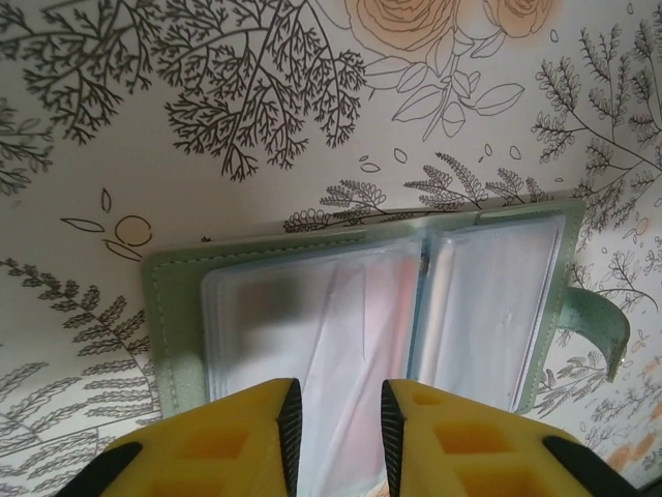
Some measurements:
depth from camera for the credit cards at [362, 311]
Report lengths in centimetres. Looks like 12 cm.
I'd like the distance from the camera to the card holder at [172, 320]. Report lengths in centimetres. 10 cm, roughly.
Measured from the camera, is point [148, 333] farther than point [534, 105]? no
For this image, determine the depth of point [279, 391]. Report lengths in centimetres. About 8 cm from the camera.
